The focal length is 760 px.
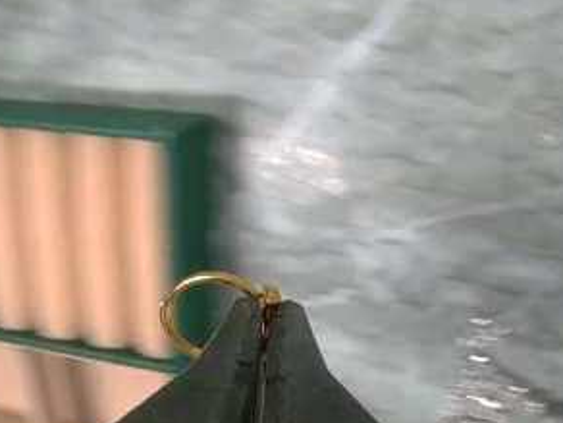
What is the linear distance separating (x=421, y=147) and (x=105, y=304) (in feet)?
0.320

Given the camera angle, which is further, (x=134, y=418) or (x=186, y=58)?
(x=186, y=58)

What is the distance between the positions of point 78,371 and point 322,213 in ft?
0.319

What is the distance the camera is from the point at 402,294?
0.670 feet

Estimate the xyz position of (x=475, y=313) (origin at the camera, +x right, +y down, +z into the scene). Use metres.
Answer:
(0.051, 0.027, 0.199)

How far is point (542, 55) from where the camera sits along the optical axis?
0.576 feet

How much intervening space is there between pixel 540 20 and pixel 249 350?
4.30 inches

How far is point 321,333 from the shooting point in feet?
0.707

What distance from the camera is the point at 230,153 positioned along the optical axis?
0.210m

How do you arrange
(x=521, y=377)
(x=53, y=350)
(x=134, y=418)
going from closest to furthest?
(x=134, y=418), (x=521, y=377), (x=53, y=350)

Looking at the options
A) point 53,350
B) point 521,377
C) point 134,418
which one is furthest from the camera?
point 53,350

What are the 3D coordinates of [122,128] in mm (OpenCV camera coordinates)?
(-40, -21, 193)

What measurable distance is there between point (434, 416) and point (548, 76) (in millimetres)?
98

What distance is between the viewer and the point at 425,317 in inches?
8.02

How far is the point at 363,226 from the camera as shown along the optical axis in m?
0.202

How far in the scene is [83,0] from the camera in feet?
0.694

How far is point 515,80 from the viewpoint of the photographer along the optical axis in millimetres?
179

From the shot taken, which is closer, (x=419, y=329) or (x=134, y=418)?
(x=134, y=418)

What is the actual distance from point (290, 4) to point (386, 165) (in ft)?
0.155

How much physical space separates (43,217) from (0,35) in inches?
2.20

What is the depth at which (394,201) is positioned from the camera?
0.197 meters

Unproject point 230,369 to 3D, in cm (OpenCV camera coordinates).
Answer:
(-0.7, 2.2, 10.4)

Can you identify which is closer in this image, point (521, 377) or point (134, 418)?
point (134, 418)
